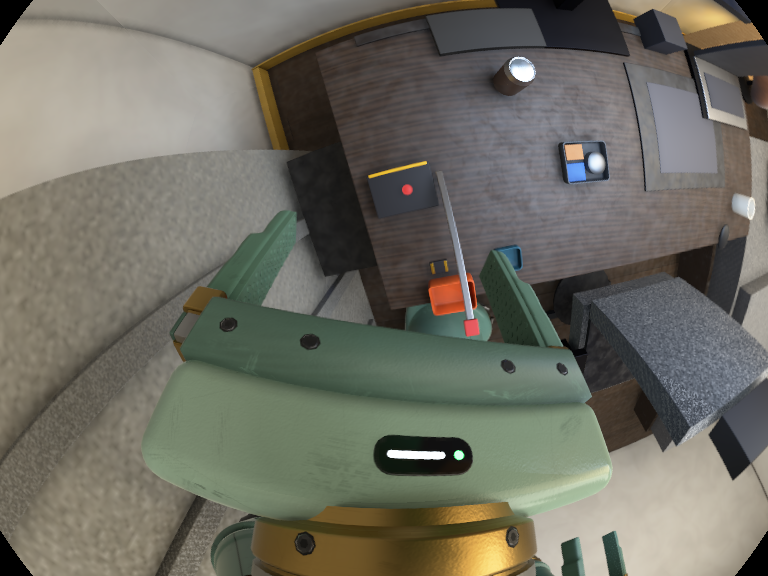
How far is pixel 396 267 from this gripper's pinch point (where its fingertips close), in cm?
53.2

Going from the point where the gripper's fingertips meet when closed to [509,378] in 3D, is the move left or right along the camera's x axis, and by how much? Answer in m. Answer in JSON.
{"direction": "right", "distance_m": 0.026}

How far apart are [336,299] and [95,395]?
0.89 m

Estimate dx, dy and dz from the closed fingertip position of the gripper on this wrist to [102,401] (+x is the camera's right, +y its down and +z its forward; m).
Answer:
(-0.385, 0.177, 0.053)

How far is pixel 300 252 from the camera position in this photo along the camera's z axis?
2.977 ft

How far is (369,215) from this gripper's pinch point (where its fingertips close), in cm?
50.5

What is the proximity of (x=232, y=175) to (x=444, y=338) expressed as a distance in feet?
2.42

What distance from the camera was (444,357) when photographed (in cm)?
6.4

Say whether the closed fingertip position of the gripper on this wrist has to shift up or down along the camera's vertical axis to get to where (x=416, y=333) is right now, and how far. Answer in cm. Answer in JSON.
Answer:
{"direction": "down", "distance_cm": 3.6}

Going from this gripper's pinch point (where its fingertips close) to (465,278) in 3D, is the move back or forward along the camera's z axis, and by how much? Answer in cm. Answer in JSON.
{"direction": "forward", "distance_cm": 35.1}

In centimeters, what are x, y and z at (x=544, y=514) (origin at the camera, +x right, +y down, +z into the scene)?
(173.6, 245.0, 186.8)

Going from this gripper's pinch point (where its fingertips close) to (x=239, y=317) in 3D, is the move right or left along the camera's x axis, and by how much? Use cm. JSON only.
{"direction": "left", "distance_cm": 4.1}

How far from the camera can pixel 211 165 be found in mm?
522

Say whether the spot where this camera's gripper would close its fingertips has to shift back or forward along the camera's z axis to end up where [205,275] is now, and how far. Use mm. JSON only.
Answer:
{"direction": "forward", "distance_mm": 319}

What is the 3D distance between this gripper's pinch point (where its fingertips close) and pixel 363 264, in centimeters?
80.7

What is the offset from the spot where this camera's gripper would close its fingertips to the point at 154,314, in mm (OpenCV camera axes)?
(-374, 67, 179)

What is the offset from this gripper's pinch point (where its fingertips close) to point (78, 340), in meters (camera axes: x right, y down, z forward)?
(-0.432, 0.098, 0.052)

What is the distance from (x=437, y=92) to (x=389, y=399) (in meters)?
0.63

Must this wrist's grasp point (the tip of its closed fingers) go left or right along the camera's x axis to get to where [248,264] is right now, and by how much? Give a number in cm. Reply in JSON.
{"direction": "left", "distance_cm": 5.7}

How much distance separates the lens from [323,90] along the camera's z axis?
1.12 m
